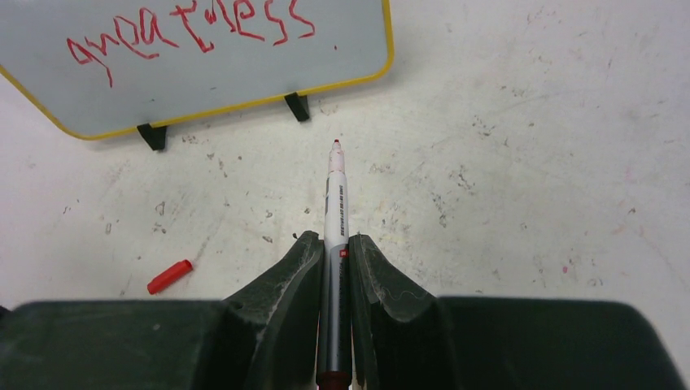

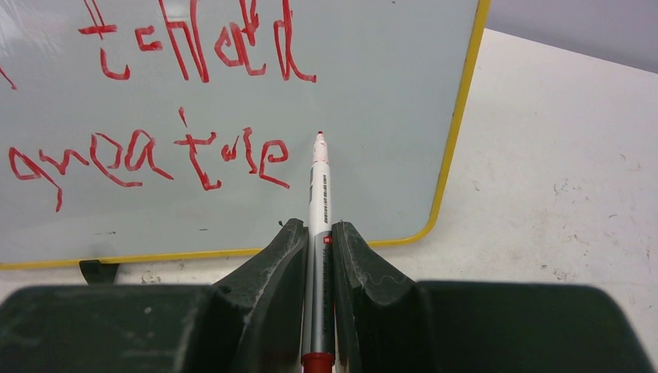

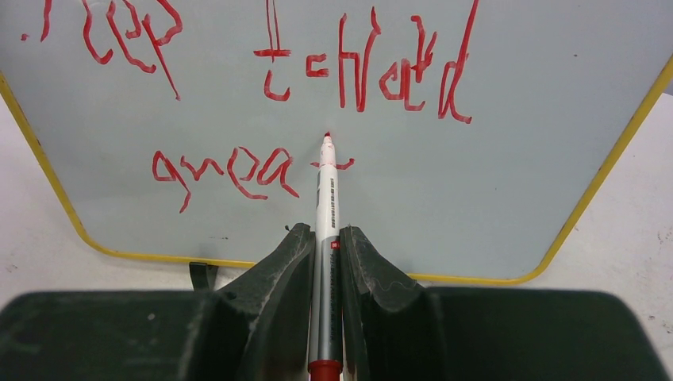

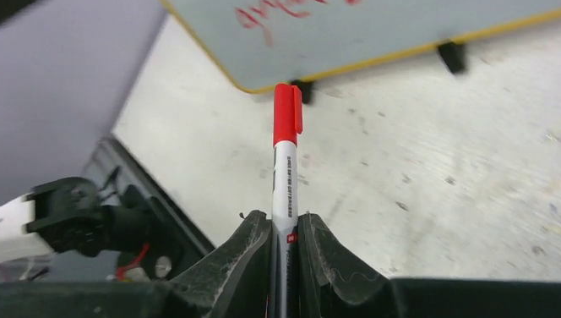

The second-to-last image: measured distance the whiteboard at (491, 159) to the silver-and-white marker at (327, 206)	0.11 m.
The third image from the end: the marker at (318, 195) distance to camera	0.15 m.
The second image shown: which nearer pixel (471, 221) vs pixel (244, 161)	Pixel (244, 161).
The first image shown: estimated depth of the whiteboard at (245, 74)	0.33 m.
